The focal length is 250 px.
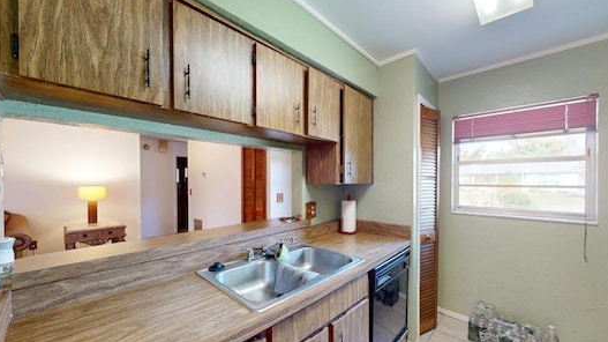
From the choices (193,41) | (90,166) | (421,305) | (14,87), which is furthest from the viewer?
(90,166)

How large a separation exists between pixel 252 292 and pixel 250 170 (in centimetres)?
187

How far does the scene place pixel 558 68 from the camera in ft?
6.59

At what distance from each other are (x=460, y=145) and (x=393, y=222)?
1075 millimetres

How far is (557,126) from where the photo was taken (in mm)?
2007

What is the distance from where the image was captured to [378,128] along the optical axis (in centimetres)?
226

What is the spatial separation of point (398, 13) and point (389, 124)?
0.83 meters

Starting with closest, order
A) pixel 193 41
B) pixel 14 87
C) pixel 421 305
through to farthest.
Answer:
pixel 14 87 → pixel 193 41 → pixel 421 305

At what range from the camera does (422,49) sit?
205cm

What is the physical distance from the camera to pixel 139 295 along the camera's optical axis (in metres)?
1.02

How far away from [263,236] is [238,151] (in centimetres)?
183

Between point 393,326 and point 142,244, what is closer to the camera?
point 142,244

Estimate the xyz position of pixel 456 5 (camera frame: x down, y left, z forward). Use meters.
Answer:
(-0.99, -0.92, 1.56)

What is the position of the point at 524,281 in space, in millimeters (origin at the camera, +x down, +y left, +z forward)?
(937, -1860, 2062)

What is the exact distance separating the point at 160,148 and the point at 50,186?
86.1 inches

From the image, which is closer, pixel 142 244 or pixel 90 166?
pixel 142 244

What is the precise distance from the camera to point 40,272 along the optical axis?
877mm

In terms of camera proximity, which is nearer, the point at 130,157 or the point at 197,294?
the point at 197,294

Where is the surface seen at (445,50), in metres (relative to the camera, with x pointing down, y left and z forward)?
(-0.96, -1.14, 2.05)

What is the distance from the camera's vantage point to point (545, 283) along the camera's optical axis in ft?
6.51

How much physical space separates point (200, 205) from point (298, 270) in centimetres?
328

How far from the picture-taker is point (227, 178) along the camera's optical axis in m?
3.48

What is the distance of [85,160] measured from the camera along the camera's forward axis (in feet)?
10.8
